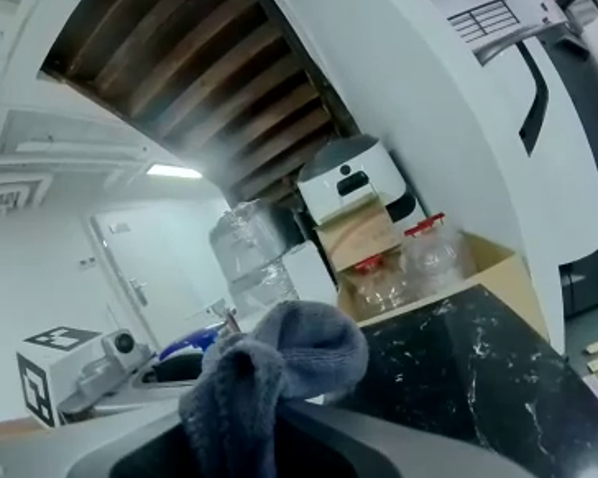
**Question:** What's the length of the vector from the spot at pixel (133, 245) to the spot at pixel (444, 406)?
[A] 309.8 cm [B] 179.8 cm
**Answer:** A

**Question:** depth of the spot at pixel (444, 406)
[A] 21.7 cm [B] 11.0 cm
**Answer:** A

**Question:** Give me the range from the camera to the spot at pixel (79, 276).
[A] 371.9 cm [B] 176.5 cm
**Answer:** B

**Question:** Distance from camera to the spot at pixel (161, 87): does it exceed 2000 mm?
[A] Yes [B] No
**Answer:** B

